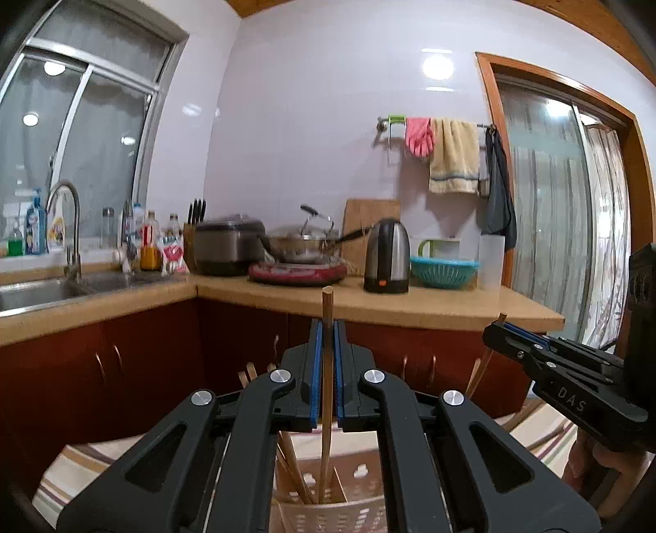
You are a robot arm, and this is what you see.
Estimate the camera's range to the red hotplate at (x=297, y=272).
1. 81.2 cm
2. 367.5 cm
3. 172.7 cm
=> 1
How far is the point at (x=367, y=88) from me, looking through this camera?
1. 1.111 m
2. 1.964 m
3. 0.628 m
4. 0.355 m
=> 1
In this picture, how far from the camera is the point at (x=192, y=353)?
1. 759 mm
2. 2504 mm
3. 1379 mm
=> 1
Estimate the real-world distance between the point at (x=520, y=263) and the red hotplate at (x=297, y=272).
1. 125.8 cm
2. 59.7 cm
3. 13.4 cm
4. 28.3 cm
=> 1
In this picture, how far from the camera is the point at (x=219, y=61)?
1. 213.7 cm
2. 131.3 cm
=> 2
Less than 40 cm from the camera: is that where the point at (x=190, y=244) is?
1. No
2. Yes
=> 1
